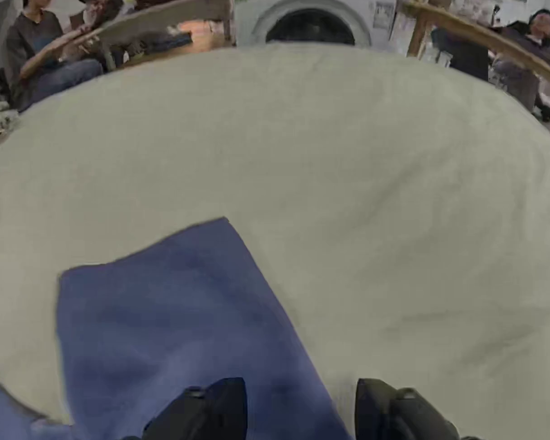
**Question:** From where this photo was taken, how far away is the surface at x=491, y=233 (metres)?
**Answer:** Approximately 0.164m

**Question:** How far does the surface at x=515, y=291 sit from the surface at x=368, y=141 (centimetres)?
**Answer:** Approximately 18.9cm

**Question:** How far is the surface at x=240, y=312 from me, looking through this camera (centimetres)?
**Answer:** Approximately 12.7cm

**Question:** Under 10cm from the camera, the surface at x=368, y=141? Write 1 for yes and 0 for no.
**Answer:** 0

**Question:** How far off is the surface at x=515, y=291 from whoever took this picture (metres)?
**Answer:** Approximately 0.129m

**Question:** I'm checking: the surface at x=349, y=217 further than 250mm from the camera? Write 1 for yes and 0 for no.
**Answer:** 0

